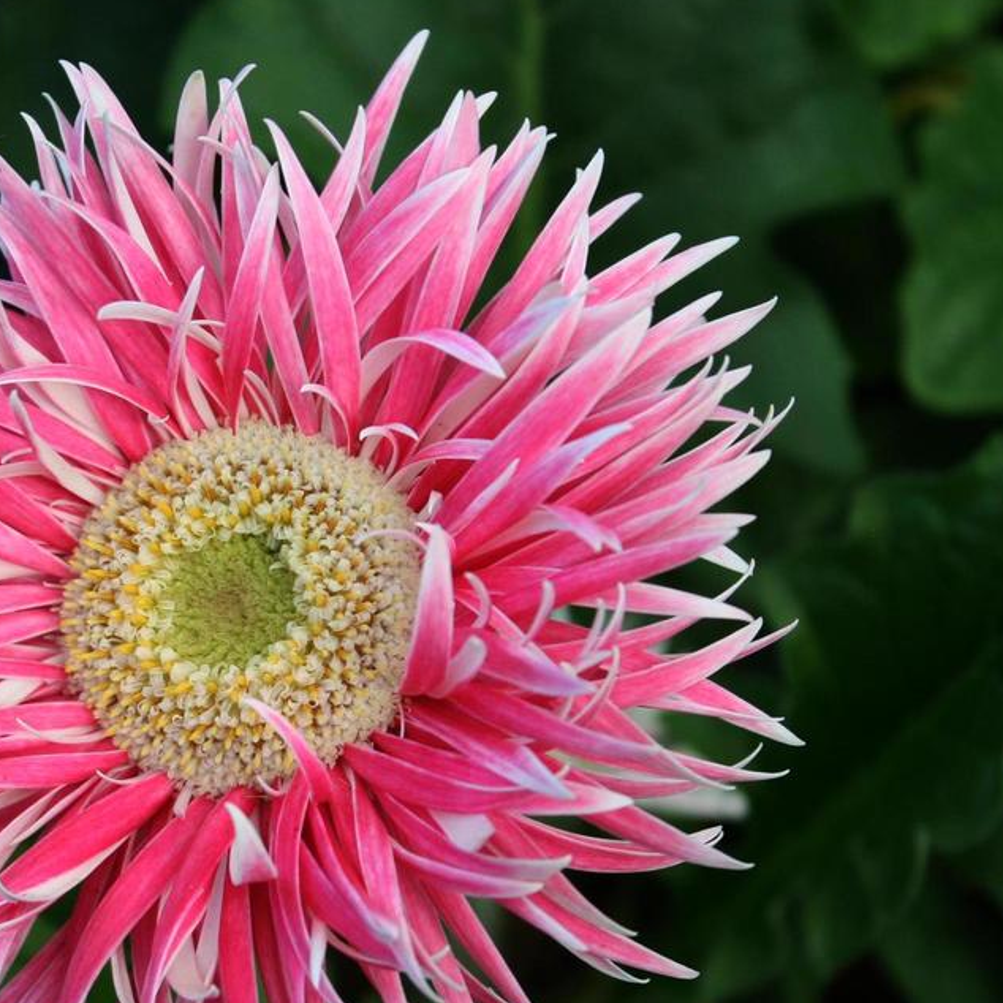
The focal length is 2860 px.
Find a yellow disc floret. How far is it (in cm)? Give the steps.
Location: (242, 601)
Edges: (108, 731), (380, 473)
Apparent size = sqrt((380 - 108)**2 + (731 - 473)**2) = 375 px
Physical size ~ 3.3 cm
Distance from the camera = focal length * physical size / apparent size = 2860 * 3.3 / 375 = 25.2 cm
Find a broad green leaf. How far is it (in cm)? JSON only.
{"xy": [962, 663], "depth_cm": 29.3}
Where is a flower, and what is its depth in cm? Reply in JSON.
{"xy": [252, 600], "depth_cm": 25.4}
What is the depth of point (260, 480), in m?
0.25
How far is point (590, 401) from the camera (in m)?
0.22
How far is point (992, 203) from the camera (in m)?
0.35
